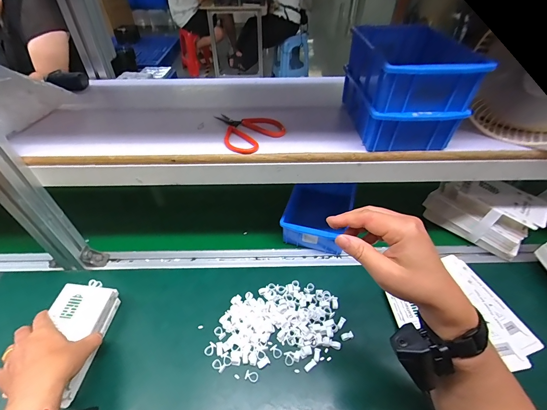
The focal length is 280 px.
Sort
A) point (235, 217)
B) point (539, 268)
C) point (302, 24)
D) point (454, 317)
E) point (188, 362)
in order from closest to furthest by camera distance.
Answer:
point (454, 317) → point (188, 362) → point (539, 268) → point (235, 217) → point (302, 24)

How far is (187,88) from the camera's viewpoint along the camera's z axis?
0.63 meters

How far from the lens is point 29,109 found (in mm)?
457

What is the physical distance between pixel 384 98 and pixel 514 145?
0.750 ft

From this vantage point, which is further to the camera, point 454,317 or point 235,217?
point 235,217

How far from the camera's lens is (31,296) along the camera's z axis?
507mm

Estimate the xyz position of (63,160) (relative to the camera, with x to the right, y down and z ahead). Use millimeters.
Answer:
(-309, -66, 417)

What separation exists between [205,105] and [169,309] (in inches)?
17.19

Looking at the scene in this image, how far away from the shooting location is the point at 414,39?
465mm

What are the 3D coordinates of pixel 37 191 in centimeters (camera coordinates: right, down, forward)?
(-36.0, -2.0, 43.2)

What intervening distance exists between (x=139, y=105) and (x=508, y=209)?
775mm

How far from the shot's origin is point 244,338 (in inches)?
17.21

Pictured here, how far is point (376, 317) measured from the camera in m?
0.46

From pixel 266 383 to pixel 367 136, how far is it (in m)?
0.38

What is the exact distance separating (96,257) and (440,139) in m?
0.63

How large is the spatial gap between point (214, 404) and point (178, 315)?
14.9cm

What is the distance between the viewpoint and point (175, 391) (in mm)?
398

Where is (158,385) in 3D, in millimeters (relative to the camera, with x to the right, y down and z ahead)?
(-164, 258, 405)

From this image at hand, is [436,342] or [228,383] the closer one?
[436,342]

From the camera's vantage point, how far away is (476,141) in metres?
0.44

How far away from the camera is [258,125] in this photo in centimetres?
47.9

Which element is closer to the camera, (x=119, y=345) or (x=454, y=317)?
(x=454, y=317)

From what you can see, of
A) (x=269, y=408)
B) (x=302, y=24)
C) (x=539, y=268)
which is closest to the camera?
(x=269, y=408)
